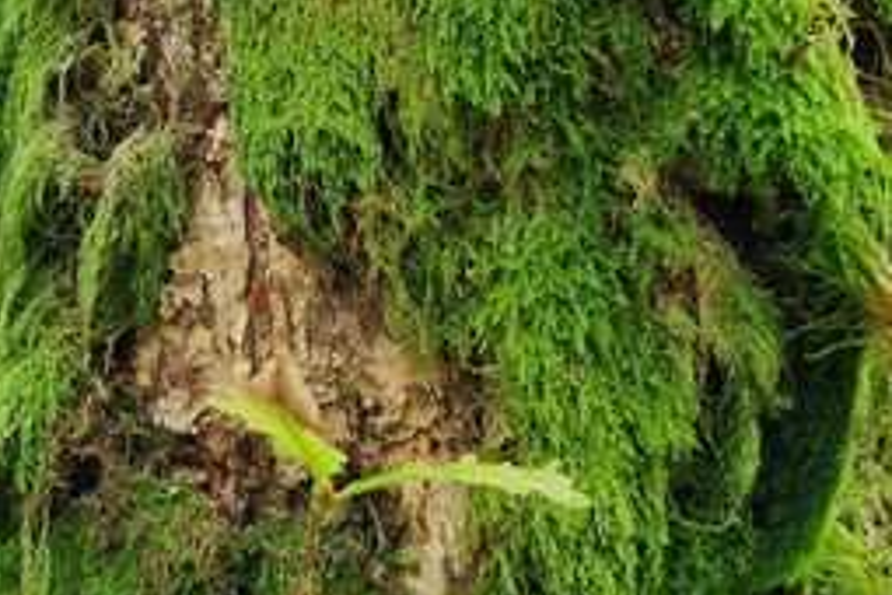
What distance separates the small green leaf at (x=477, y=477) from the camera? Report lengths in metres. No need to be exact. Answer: Close to 0.47 metres.
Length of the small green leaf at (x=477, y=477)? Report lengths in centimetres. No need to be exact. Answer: around 6 centimetres
